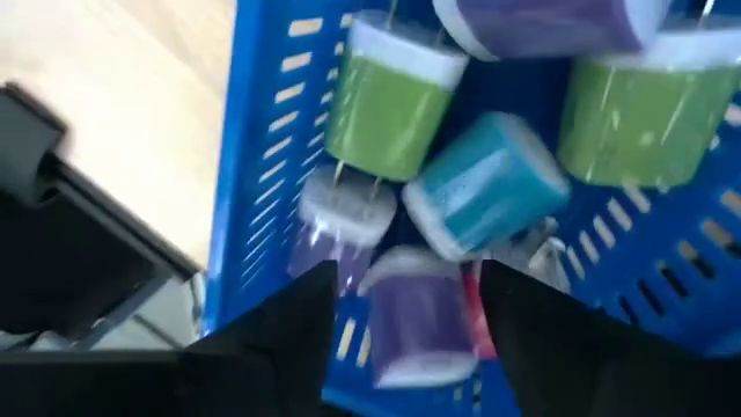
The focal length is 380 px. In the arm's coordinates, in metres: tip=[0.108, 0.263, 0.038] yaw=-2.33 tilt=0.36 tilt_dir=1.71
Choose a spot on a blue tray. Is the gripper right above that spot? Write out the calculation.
Blue tray: at (273, 173)
Going straight down, the gripper lands at: (411, 262)
Offset right in the image ~ -0.036 m
Offset up in the image ~ 0.031 m
Image right, in the arm's axes = (cos(yaw), sin(yaw)) = (cos(-2.33), sin(-2.33)) = (-0.688, -0.725)
Image up, in the arm's axes = (-sin(yaw), cos(yaw)) = (0.725, -0.688)
Move = offset right * image right + offset up * image up = -0.036 * (-0.688, -0.725) + 0.031 * (0.725, -0.688) = (0.047, 0.005) m
New position = tip + move = (0.108, 0.263) + (0.047, 0.005) = (0.155, 0.268) m
Length of the move = sqrt(0.047**2 + 0.005**2) = 0.047 m
Lined up (within 0.02 m)? 0.047 >= 0.02, so no
